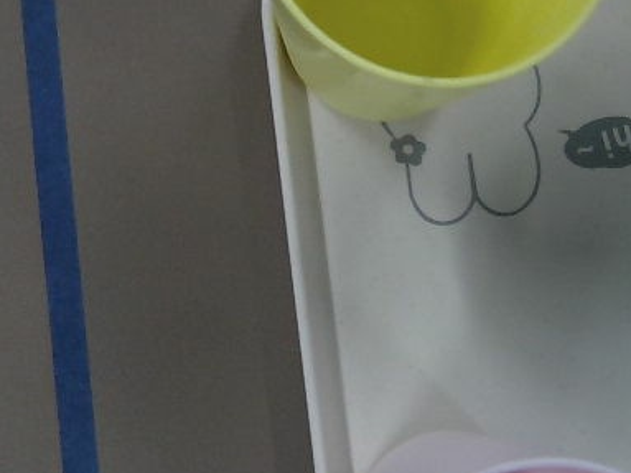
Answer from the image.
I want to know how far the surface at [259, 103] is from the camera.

9.1 inches

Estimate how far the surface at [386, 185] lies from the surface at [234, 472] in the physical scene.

3.7 inches

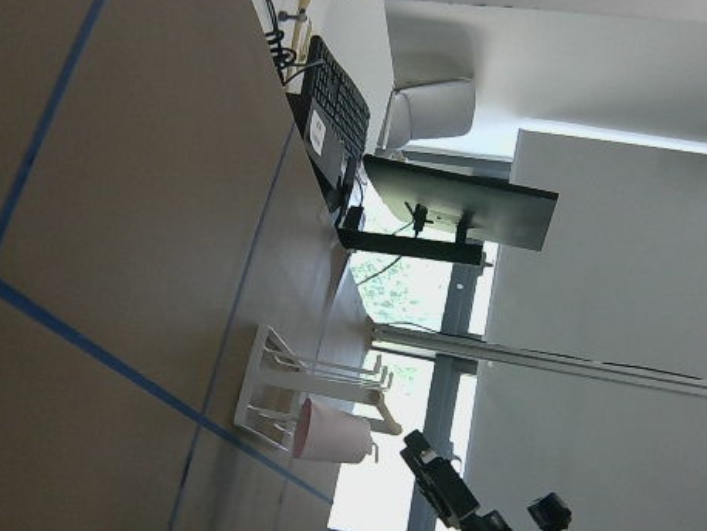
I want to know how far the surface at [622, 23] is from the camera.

92.4 inches

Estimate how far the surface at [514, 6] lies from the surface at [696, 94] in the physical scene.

29.1 inches

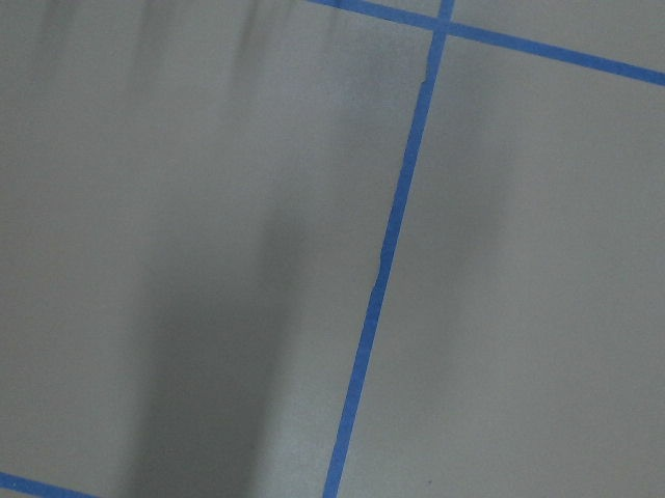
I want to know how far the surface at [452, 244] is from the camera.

13.9 inches

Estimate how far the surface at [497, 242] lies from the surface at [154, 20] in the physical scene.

12.0 inches

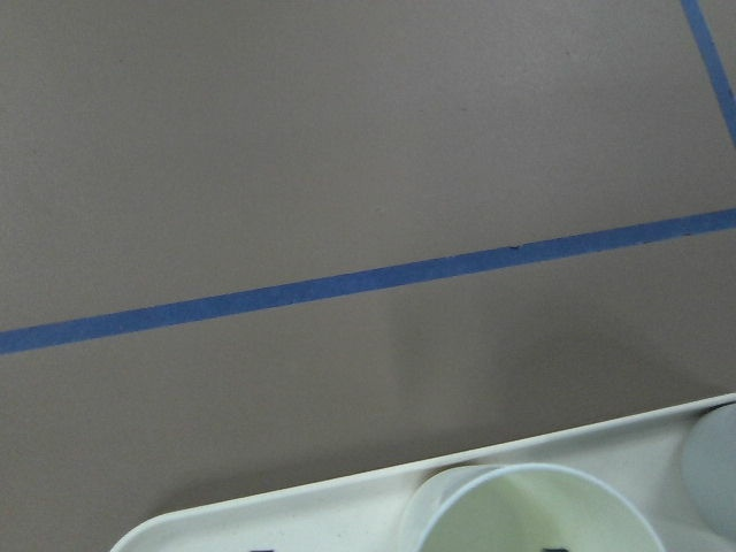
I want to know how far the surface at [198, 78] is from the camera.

10.5 inches

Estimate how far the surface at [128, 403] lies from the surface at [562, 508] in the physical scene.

7.5 inches

